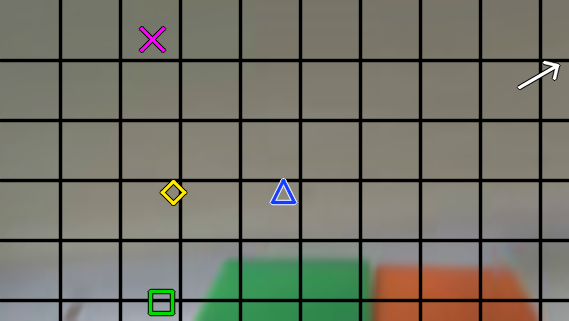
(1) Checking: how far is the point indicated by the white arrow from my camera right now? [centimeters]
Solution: Approx. 27.6 cm
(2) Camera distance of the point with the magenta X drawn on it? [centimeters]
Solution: Approx. 28.3 cm
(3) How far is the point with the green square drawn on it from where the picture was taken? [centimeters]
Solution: Approx. 29.7 cm
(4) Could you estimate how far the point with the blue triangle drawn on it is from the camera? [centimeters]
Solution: Approx. 32.1 cm
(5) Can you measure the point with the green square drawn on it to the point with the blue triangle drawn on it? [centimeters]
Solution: Approx. 8.2 cm
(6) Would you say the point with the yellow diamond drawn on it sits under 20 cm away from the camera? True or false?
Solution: False
